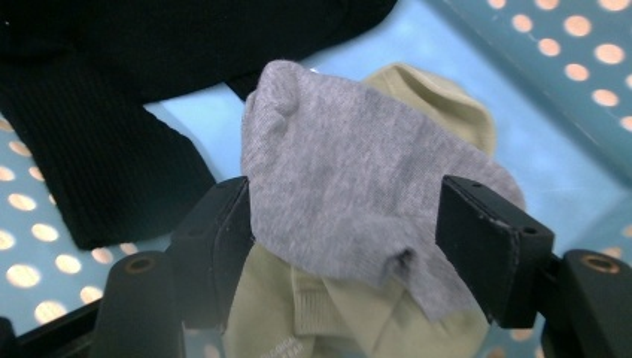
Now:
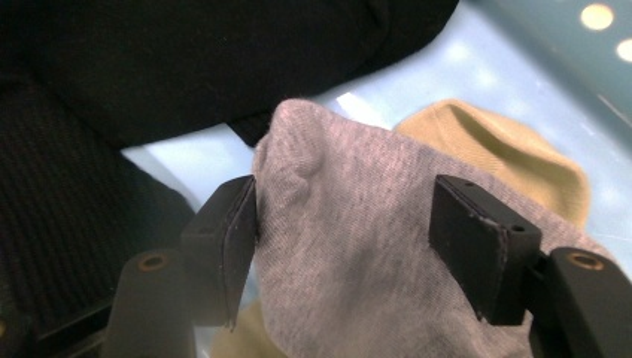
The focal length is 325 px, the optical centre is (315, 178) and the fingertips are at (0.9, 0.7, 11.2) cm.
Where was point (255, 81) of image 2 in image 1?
[247, 48]
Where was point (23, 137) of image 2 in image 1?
[68, 91]
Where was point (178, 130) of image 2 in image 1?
[188, 88]
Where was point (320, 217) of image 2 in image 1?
[293, 144]
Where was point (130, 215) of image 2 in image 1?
[149, 151]
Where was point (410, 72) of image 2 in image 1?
[367, 43]
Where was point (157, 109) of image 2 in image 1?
[172, 72]
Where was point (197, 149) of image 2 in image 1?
[202, 104]
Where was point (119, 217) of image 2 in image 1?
[140, 152]
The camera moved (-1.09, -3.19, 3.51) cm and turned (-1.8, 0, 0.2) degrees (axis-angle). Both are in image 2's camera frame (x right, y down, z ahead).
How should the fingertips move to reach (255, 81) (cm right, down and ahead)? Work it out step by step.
Match in image 1: (247, 48)
Lens distortion: small
Corrected for the turn = (247, 48) rotated by (1.8, 0, -0.2) degrees = (246, 36)
Shift in y = 36 - 81 = -45 px
Pixels from centre = 36 - 178 = -142 px
Depth = (focal length * move down - pixels from centre * move ahead) / shift = (325 * (-3.19) - (-142) * 3.51) / (-45) = (-1036.75 - (-498.42)) / (-45) = -538.33 / (-45) = 12.0 cm
Right of the camera = (x - centre x) * depth / focal length = (255 - 315) * 12.0 / 325 = -2.2 cm
Down from the camera = (y - centre y) * depth / focal length = (81 - 178) * 12.0 / 325 = -3.6 cm
From the fingertips = (right, down, depth) - fingertips = (-2.2, -3.6, 12.0) - (0.9, 0.7, 11.2) = (-3.1, -4.3, 0.8) cm
Between the fingers? no
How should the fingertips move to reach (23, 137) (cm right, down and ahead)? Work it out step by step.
Match in image 1: (68, 91)
Lens distortion: small
Corrected for the turn = (68, 91) rotated by (1.8, 0, -0.2) degrees = (65, 81)
Shift in y = 81 - 137 = -56 px
Pixels from centre = 81 - 178 = -97 px
Depth = (focal length * move down - pixels from centre * move ahead) / shift = (325 * (-3.19) - (-97) * 3.51) / (-56) = (-1036.75 - (-340.47)) / (-56) = -696.28 / (-56) = 12.4 cm
Right of the camera ≈ -11.3 cm
Down from the camera ≈ -1.6 cm
From the fingertips = (right, down, depth) - fingertips = (-11.3, -1.6, 12.4) - (0.9, 0.7, 11.2) = (-12.2, -2.3, 1.2) cm
Between the fingers? no
